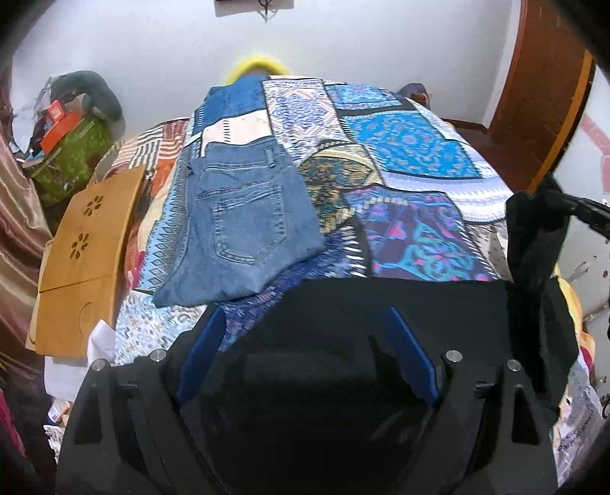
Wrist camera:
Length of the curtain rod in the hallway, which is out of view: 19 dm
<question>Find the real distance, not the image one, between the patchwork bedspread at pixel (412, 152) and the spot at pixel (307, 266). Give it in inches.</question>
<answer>13.5</answer>
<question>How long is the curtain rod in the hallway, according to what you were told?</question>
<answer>The curtain rod in the hallway is 19 dm long.</answer>
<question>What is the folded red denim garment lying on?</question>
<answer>The folded denim garment is blue, not red, and it lies on a patchwork cover.</answer>
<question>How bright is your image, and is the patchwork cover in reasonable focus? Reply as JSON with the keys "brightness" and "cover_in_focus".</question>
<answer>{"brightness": "well lit", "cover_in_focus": true}</answer>
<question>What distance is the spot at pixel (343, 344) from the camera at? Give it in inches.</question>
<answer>6.4</answer>
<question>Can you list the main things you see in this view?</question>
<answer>I see a bed with a patchwork cover, folded denim, a black cloth, a brown wooden-looking box or panel, a door and a pile of items in the corner.</answer>
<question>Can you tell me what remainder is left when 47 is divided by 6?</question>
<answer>A remainder of 5</answer>
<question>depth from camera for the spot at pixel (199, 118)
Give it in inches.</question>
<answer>20.8</answer>
